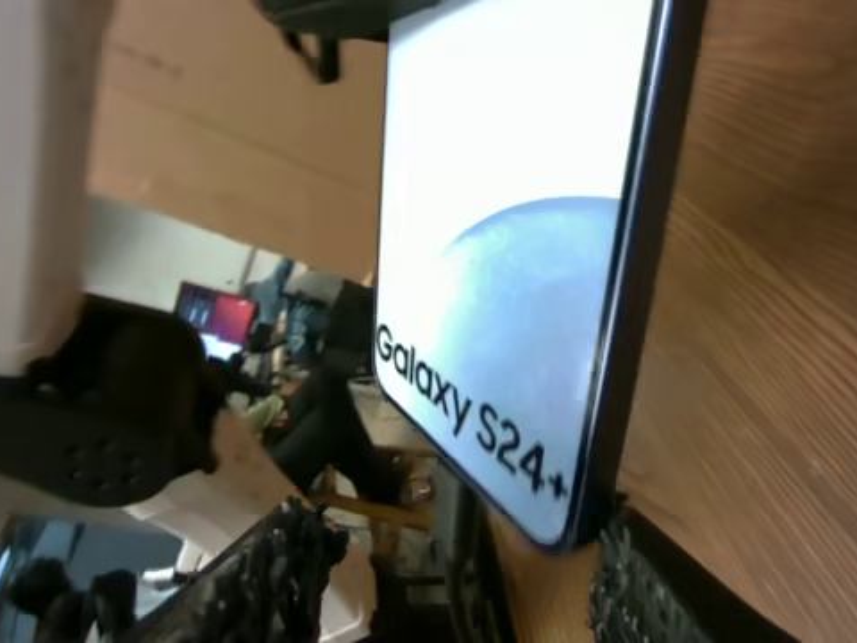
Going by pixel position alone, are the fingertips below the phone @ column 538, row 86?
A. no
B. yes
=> B
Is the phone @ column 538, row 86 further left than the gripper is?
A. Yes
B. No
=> B
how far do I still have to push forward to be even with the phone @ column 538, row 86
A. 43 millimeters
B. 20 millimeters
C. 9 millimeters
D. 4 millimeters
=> B
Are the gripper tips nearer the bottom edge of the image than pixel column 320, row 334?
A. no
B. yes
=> B
